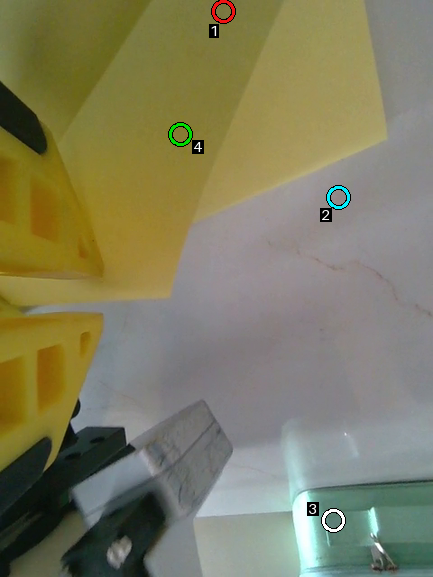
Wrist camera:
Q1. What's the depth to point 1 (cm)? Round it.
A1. 8 cm

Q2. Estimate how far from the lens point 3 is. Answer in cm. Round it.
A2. 41 cm

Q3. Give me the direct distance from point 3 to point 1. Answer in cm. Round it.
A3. 49 cm

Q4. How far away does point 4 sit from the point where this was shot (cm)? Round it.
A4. 10 cm

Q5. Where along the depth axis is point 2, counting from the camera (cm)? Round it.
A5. 12 cm

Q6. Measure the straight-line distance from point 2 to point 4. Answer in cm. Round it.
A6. 6 cm

